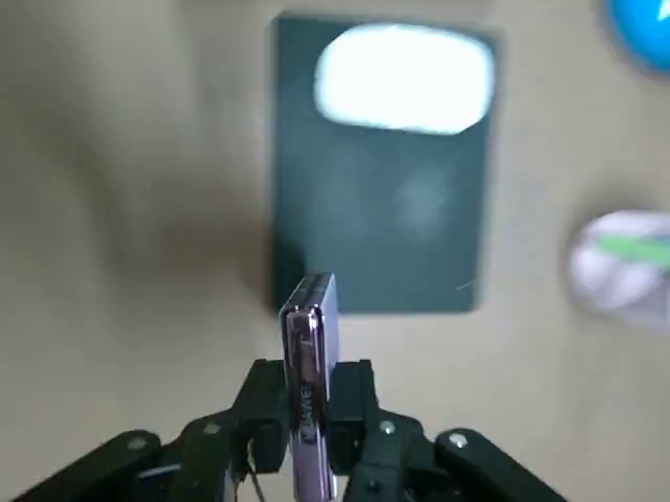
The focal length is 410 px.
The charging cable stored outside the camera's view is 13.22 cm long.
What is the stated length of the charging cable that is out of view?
The charging cable is stated to be 13.22 cm long.
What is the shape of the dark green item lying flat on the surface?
A flat rectangle
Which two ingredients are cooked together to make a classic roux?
Flour and fat
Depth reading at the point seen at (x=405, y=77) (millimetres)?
270 mm
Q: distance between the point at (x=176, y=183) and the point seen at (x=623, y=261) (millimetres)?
326 mm
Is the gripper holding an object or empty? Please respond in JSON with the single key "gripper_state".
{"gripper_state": "holding an object"}
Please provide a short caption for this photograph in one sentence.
A black gripper grasps a shiny purple item above a pale surface.
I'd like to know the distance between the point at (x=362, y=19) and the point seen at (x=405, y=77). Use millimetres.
47 mm
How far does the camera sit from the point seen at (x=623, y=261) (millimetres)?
300 mm
